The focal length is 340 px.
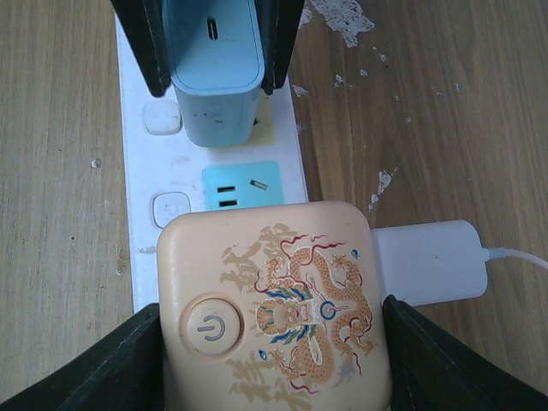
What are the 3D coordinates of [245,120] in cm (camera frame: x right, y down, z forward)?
(-1.0, -2.9, 11.1)

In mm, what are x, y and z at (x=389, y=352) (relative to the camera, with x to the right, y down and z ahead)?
(29, 37, 84)

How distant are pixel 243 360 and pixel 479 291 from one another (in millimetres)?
79

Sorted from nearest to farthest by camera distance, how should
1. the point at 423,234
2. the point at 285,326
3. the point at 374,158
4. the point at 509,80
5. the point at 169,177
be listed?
the point at 285,326 < the point at 423,234 < the point at 169,177 < the point at 374,158 < the point at 509,80

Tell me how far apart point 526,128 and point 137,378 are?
0.814ft

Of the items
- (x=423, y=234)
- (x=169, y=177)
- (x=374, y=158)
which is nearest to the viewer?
(x=423, y=234)

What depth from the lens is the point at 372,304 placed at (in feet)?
0.28

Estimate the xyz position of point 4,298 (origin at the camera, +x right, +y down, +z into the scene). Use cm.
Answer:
(-12.4, 4.2, 15.2)

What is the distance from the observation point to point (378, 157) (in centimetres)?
19.1

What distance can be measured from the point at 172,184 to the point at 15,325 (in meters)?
0.10

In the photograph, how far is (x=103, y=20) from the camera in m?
0.18

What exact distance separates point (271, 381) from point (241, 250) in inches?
1.23

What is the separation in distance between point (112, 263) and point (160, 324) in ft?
0.31

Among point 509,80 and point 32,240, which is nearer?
point 32,240

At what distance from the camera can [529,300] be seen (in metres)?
0.19

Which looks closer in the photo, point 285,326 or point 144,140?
point 285,326

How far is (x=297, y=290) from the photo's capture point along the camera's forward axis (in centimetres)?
8.2

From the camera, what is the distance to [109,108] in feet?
0.58

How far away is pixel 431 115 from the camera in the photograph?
201 millimetres

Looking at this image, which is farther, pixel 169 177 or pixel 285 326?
pixel 169 177

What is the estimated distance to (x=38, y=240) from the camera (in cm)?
15.9

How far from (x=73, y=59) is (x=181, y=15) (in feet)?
0.39

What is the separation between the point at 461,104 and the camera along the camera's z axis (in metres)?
0.21
